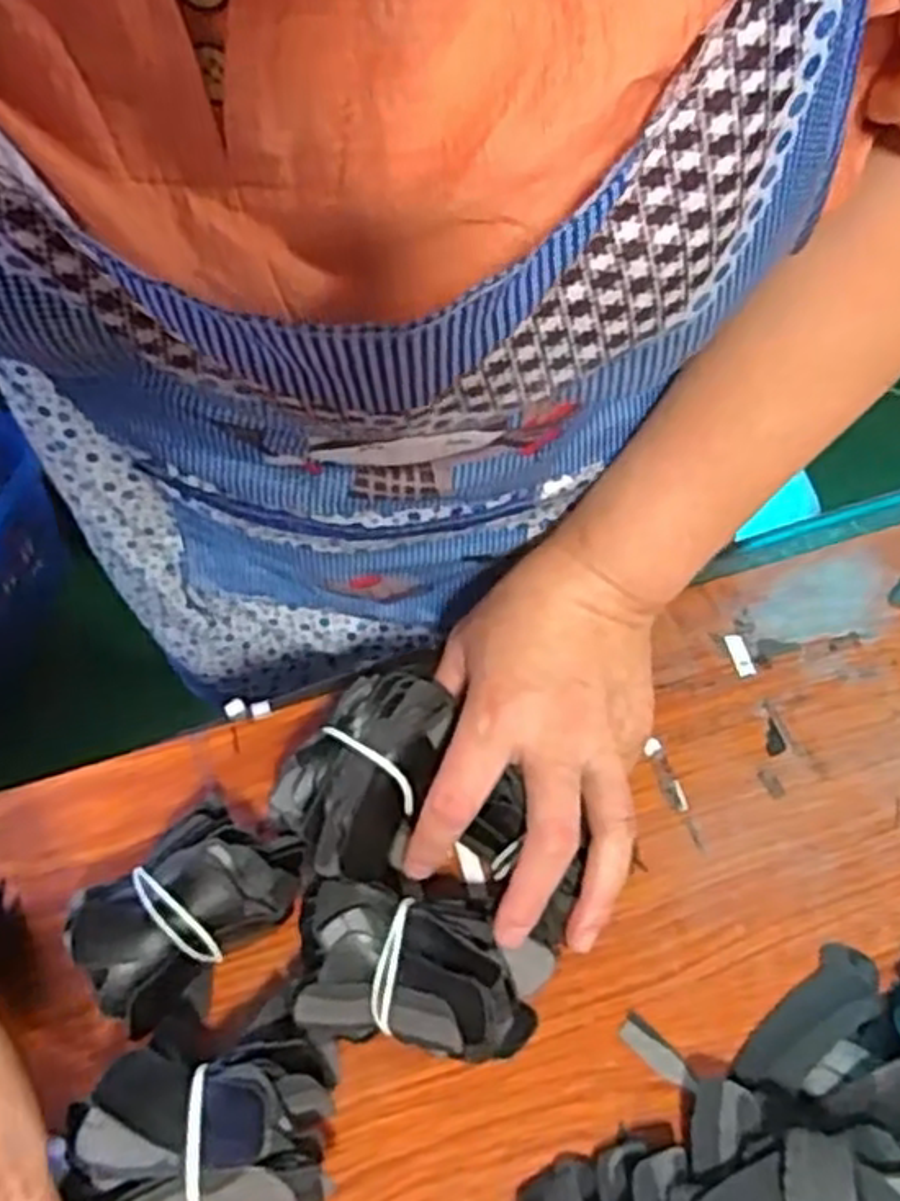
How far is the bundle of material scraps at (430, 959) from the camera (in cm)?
40.9
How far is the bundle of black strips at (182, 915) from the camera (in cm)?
42.2
